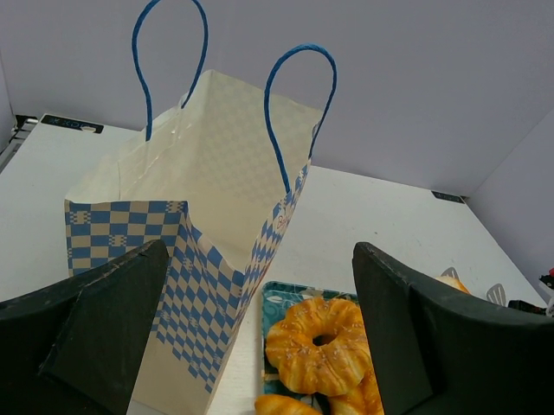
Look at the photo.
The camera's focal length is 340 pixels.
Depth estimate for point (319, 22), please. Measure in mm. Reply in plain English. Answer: The camera sees point (319, 22) at a depth of 640mm.
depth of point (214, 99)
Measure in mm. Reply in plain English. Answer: Along the camera's viewing axis, point (214, 99) is 432mm out.
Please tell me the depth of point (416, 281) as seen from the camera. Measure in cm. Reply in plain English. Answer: In camera coordinates, point (416, 281) has a depth of 9.6cm.
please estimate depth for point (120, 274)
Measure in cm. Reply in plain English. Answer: Point (120, 274) sits 10.7cm from the camera.
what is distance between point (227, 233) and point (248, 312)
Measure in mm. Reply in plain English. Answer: The distance from point (227, 233) to point (248, 312) is 139mm.
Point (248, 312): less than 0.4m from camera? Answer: No
